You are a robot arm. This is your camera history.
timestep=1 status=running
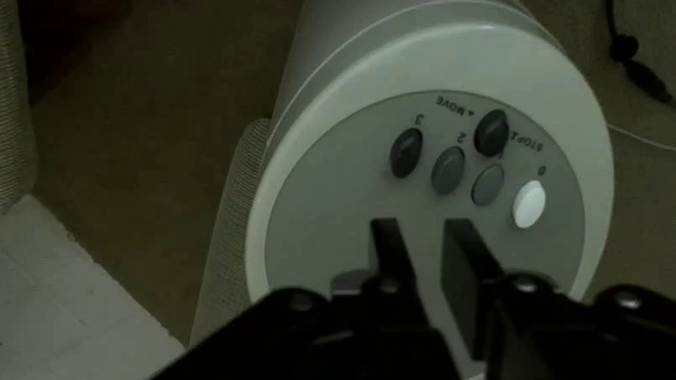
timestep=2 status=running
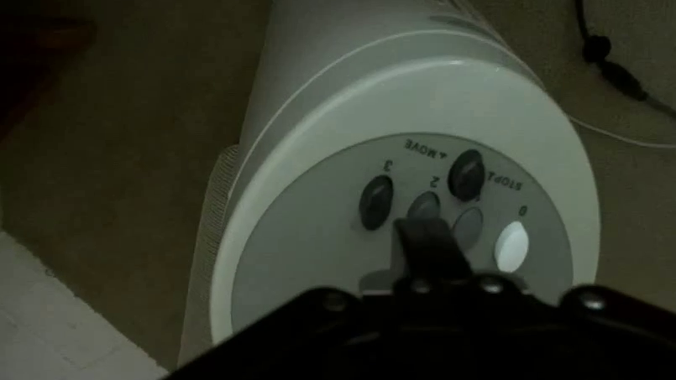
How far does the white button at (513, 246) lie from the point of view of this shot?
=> 222 mm
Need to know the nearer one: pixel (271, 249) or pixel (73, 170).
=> Pixel (271, 249)
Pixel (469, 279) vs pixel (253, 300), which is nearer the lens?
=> Pixel (469, 279)
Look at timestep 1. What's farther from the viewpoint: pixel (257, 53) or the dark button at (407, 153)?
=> Pixel (257, 53)
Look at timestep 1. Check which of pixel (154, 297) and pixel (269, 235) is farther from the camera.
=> Pixel (154, 297)
